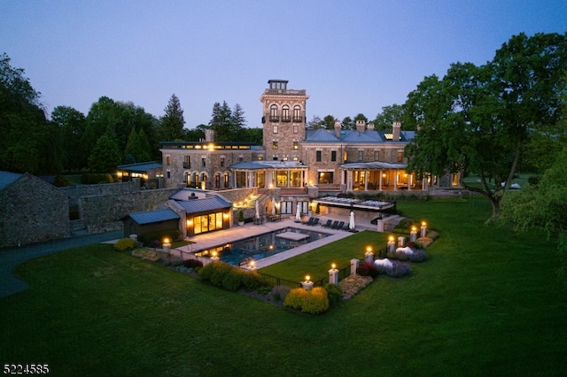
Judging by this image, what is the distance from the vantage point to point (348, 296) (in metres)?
16.0

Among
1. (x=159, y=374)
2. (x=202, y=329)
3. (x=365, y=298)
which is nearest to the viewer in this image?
(x=159, y=374)

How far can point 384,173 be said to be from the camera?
5012cm

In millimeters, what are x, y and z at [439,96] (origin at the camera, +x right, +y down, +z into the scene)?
(13481, -7905, 29062)

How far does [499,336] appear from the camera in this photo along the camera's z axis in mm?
12023

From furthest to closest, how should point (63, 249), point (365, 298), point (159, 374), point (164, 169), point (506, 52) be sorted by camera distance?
point (164, 169) > point (506, 52) > point (63, 249) > point (365, 298) > point (159, 374)

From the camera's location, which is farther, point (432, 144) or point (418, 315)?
point (432, 144)

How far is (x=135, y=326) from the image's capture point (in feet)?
43.5

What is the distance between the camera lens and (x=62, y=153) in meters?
42.2

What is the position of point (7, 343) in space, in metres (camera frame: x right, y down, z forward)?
(-9.78, 5.51, 11.95)

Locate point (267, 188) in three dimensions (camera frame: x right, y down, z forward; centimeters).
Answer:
(-190, 5, 3912)

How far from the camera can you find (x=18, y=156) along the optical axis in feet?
107

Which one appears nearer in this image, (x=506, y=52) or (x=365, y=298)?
(x=365, y=298)

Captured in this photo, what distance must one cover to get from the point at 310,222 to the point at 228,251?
10.3m

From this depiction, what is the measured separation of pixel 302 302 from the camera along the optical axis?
14.6 meters

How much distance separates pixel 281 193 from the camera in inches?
1537

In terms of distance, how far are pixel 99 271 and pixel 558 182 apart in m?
22.5

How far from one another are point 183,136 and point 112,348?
67909 mm

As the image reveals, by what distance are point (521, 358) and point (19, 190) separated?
101ft

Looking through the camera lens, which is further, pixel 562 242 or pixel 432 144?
pixel 432 144

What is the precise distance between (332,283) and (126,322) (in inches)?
368

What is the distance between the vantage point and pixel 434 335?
486 inches

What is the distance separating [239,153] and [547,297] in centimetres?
3721
